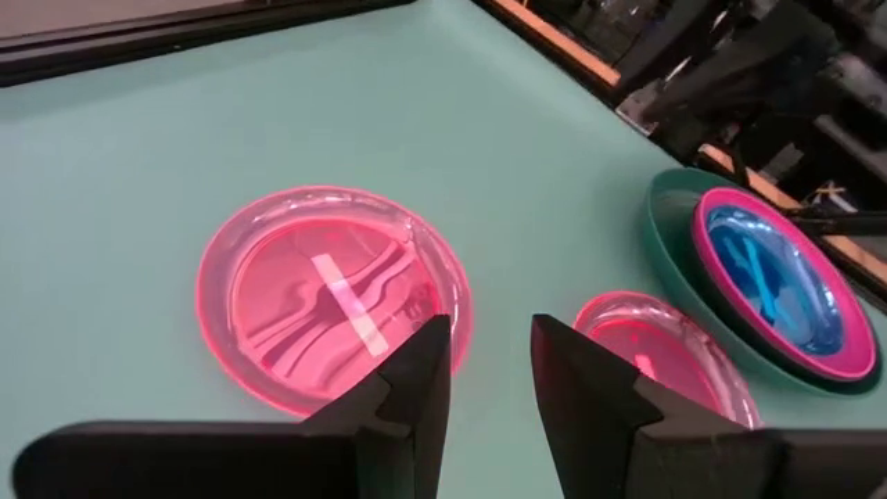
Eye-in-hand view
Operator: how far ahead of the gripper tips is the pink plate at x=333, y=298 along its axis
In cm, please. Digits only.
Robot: 13.9
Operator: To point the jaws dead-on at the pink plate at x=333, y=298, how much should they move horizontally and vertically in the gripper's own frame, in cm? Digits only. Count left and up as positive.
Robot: (7.7, -5.8)
